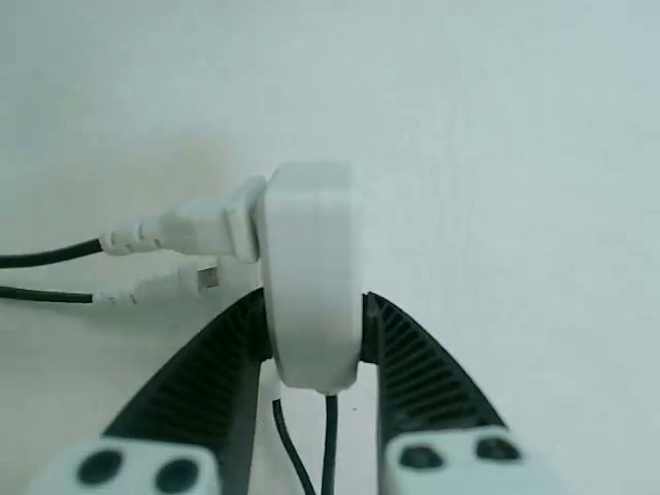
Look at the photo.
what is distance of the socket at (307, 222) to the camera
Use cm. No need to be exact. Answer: I'd estimate 10 centimetres.
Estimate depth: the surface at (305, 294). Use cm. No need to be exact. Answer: Depth: 11 centimetres.
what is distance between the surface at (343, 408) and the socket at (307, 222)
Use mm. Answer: Somewhere around 111 millimetres.
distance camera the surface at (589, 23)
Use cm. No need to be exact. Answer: Its depth is about 23 centimetres.
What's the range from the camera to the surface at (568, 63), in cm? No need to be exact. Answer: 22 centimetres.
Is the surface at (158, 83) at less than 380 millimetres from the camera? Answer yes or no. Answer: yes
